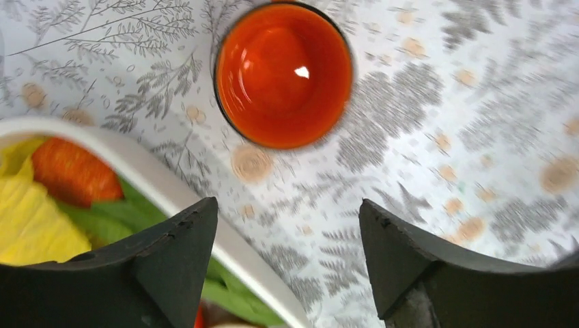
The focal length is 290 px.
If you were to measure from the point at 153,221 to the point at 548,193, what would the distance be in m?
0.399

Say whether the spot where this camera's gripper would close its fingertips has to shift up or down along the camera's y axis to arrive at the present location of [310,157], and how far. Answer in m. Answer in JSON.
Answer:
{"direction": "up", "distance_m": 0.028}

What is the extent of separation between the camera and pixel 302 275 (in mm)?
337

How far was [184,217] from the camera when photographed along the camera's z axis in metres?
0.111

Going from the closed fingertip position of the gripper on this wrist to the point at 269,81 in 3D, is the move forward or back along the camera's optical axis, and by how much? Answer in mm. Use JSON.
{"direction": "forward", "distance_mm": 106}

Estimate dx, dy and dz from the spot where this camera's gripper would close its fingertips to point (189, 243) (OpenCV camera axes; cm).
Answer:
(-3.5, 0.9, -4.2)

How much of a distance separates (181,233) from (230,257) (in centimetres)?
13.5

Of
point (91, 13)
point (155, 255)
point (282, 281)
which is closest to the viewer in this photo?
point (155, 255)

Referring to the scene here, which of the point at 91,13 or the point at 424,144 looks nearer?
the point at 91,13

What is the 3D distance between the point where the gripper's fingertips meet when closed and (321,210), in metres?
0.165

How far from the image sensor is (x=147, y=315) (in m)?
0.077

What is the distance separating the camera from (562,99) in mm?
282

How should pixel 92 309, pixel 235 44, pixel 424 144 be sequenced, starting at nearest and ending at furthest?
1. pixel 92 309
2. pixel 235 44
3. pixel 424 144

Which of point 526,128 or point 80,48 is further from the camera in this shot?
point 526,128

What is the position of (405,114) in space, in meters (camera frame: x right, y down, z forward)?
(0.109, -0.050, 0.278)

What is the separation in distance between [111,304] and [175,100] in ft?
0.745

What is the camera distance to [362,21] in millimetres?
248

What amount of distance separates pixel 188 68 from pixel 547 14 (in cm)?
31.6

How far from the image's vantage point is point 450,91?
0.895 ft

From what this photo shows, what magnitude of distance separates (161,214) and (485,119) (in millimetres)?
308

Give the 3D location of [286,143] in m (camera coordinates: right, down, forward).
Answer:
(-0.003, -0.016, 0.198)

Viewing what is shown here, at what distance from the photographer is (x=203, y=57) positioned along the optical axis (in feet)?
0.820

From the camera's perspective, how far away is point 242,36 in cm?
17.4

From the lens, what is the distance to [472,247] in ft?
1.108

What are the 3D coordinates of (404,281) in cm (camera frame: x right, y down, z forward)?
(3.5, 3.5, 8.9)

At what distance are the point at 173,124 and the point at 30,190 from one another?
0.114 m
